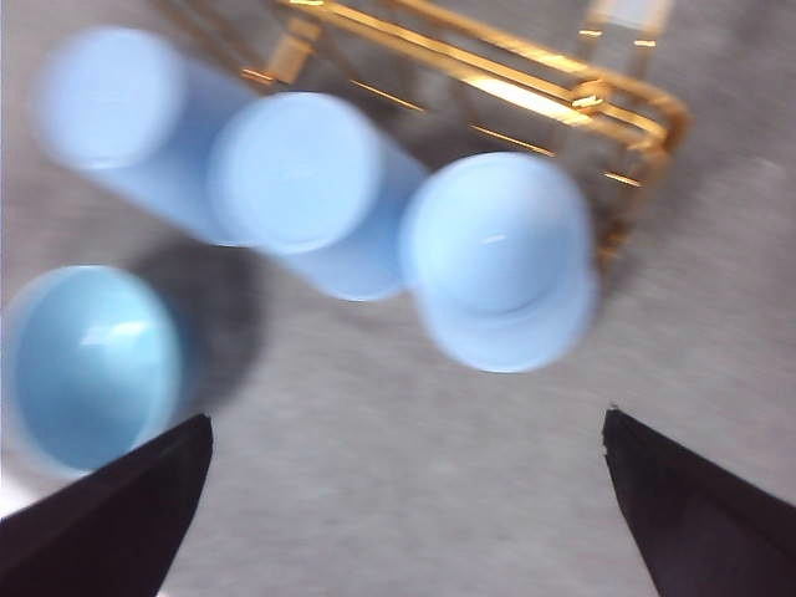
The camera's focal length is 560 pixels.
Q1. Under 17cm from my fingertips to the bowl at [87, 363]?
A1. No

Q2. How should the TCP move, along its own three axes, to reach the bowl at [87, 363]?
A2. 21.4cm left / 10.6cm down / 23.1cm forward

